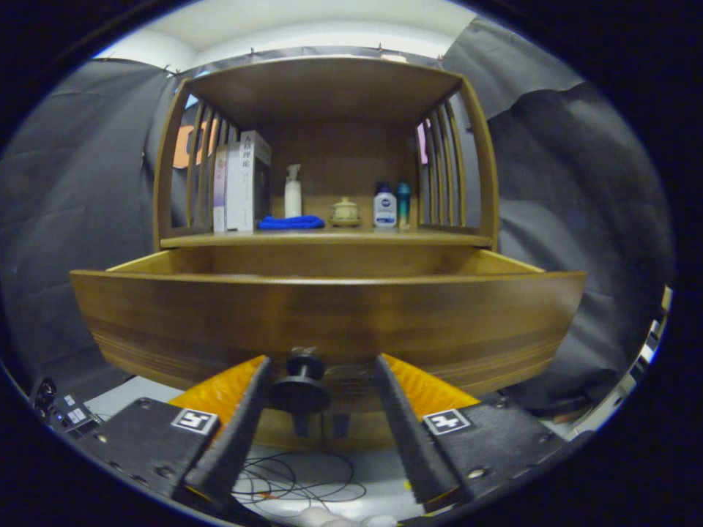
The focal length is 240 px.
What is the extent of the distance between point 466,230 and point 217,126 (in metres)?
0.641

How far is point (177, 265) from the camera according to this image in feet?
1.008

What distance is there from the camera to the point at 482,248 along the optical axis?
1.108ft

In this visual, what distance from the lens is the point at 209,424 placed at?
0.051 metres

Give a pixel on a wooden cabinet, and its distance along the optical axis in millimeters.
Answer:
(329, 219), 601 millimeters

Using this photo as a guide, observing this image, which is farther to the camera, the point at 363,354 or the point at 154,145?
the point at 154,145

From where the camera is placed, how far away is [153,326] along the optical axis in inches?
5.31

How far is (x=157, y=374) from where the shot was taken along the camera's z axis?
14.8 cm

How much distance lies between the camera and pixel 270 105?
0.439 metres

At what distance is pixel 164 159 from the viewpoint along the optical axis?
261mm

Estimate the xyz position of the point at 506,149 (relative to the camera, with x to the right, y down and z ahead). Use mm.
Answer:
(719, -584, 756)

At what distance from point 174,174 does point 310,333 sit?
1.217 meters

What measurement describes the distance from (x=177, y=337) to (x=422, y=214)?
0.651 meters

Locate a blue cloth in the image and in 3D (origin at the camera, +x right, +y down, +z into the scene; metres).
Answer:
(291, 222), at (-0.133, -0.106, 0.507)

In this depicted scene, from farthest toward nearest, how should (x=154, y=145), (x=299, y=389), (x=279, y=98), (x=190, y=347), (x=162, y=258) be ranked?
1. (x=154, y=145)
2. (x=279, y=98)
3. (x=162, y=258)
4. (x=190, y=347)
5. (x=299, y=389)

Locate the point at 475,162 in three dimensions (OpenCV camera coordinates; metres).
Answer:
(0.589, -0.531, 0.883)

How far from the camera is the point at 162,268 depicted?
265mm

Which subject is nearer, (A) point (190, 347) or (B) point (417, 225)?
(A) point (190, 347)

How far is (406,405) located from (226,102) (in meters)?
0.683
